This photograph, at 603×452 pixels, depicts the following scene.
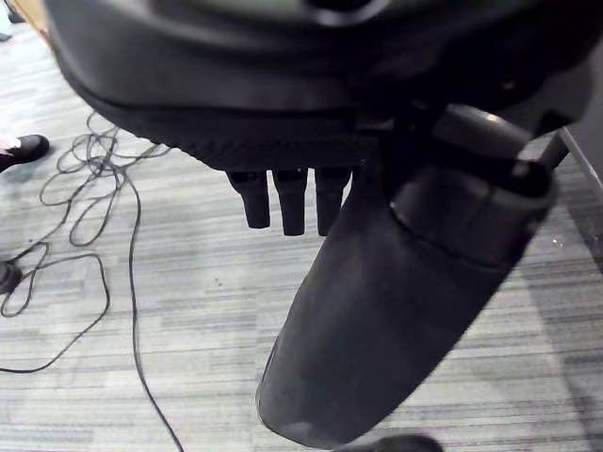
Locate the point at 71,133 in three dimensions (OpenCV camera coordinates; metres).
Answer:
(-0.909, -0.393, 1.053)

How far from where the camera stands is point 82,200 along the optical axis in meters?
0.891

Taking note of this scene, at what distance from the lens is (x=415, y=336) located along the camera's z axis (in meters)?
0.063

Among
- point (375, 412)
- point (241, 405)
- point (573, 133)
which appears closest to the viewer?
point (375, 412)

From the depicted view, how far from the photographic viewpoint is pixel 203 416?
0.585 meters

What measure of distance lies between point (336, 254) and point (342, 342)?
0.074 ft

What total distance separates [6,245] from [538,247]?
1450mm

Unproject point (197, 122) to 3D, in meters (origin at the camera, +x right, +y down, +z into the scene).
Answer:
(-0.025, -0.024, 0.059)

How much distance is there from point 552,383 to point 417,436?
27.3 centimetres

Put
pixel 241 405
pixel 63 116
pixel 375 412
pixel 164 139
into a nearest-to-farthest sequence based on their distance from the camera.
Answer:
pixel 164 139
pixel 375 412
pixel 241 405
pixel 63 116

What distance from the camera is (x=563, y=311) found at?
58.1 centimetres

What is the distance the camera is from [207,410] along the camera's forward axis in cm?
58.8

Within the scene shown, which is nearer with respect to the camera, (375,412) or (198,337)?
(375,412)

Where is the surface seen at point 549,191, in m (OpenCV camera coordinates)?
(0.044, -0.009, 0.054)

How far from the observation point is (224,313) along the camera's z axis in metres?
0.670

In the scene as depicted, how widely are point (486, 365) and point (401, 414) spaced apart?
0.191 m

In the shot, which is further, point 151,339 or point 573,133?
point 151,339

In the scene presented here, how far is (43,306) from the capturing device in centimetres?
74.1

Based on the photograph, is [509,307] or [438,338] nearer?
[438,338]

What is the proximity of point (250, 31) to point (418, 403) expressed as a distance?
64.0 cm

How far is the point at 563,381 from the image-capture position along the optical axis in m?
0.530

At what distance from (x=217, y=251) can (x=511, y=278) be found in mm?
697

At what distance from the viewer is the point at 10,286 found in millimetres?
792
